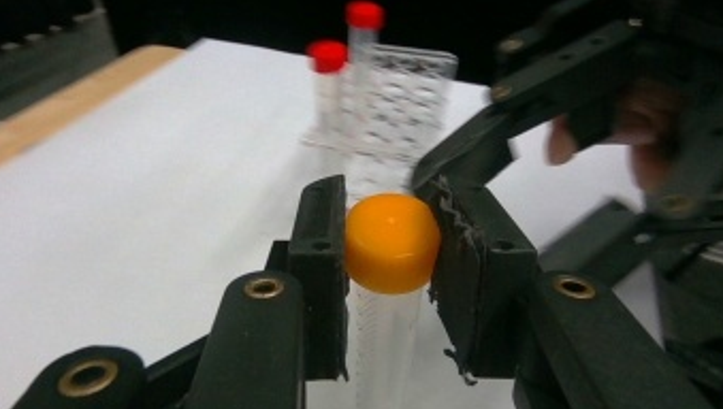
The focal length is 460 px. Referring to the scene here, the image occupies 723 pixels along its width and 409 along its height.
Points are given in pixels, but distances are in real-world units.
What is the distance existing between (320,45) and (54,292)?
0.22 meters

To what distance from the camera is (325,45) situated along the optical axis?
0.864 ft

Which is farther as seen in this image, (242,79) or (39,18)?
(39,18)

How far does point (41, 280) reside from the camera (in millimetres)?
289

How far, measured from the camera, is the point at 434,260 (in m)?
0.09

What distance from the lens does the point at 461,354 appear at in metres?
0.08

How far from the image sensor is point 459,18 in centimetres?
88.2

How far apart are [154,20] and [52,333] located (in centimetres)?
133.5

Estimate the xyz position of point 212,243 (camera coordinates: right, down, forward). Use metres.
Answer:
(-0.103, 0.027, 0.318)

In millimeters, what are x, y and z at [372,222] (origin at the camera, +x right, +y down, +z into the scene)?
(2, 3, 86)

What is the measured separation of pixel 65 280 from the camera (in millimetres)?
290

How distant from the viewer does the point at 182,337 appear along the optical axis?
10.30 inches

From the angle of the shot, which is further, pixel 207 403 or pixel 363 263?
pixel 363 263

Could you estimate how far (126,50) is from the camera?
139.5 cm

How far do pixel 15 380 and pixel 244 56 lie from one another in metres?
0.41

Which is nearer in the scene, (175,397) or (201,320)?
(175,397)

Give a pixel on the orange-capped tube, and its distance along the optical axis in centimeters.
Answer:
(391, 243), 8.4 centimeters

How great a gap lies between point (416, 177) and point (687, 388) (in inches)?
4.42
